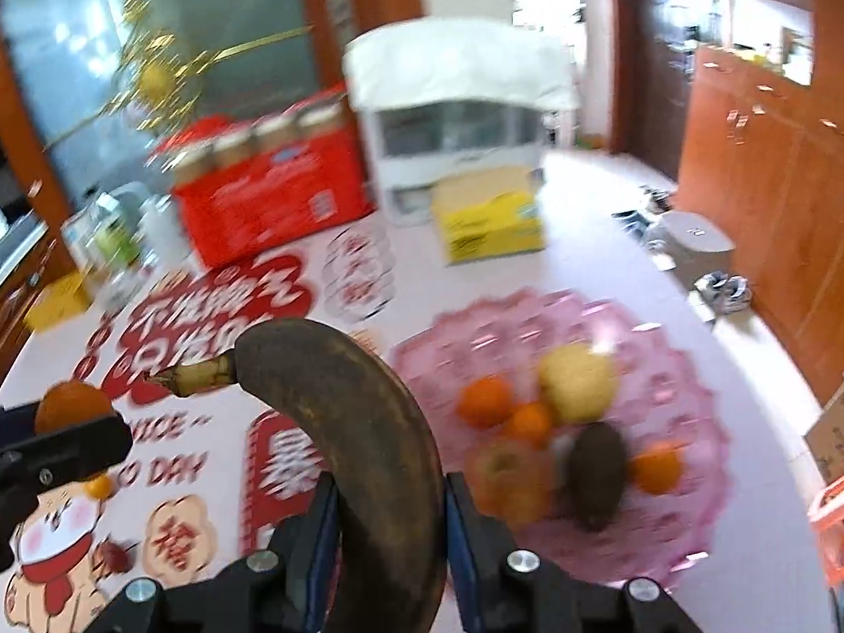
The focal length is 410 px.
Compare the true physical dimensions of the yellow box @ <483, 213> and the small orange @ <487, 400>. Which is smaller? Answer: small orange
Is the yellow box @ <483, 213> located up or down from the small orange @ <487, 400>, as seen in the picture? Answer: up
Along the camera's depth axis, is the yellow box @ <483, 213> farther or closer than the small orange @ <487, 400>? Answer: farther
